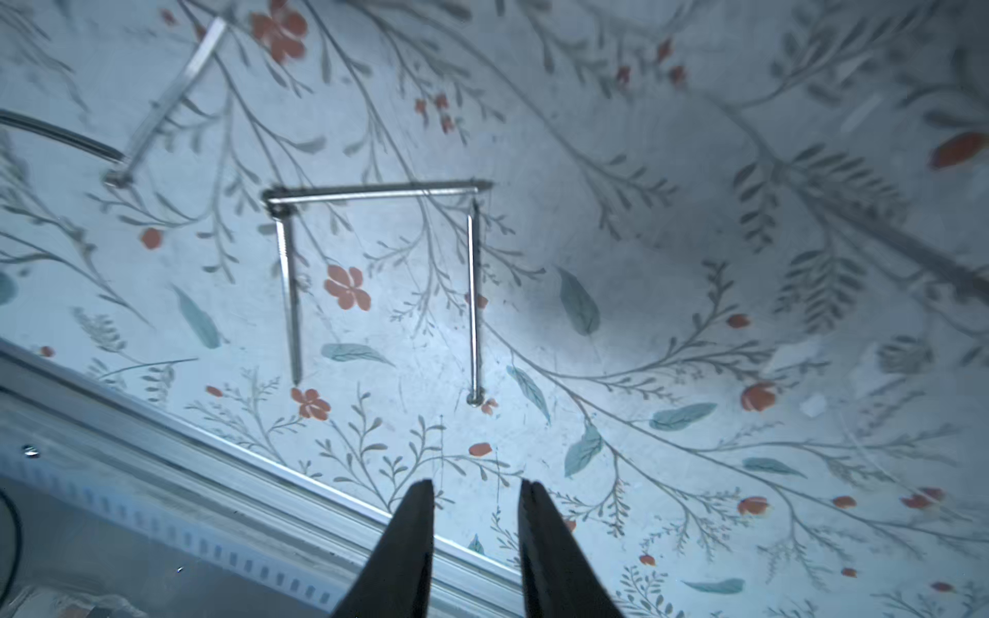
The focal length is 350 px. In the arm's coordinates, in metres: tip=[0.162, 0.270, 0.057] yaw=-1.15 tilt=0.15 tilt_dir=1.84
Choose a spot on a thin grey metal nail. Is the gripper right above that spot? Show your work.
Thin grey metal nail: pixel (475, 397)
Spot straight below the gripper: (501, 381)
Gap right in the picture ~ -0.010 m
Gap up in the picture ~ -0.008 m
Picture right, in the arm's axes = (cos(yaw), sin(yaw)) = (cos(-1.15), sin(-1.15)) = (0.408, -0.913)
Picture up, in the arm's axes = (-sin(yaw), cos(yaw)) = (0.913, 0.408)
Move = gap right * picture right + gap up * picture up = -0.010 * (0.408, -0.913) + (-0.008) * (0.913, 0.408) = (-0.011, 0.006) m
New position = tip + move = (0.162, 0.270) + (-0.011, 0.006) = (0.151, 0.276) m
Distance to move = sqrt((-0.011)**2 + 0.006**2) = 0.013 m
Lined up (within 0.02 m)? 0.013 < 0.02, so yes
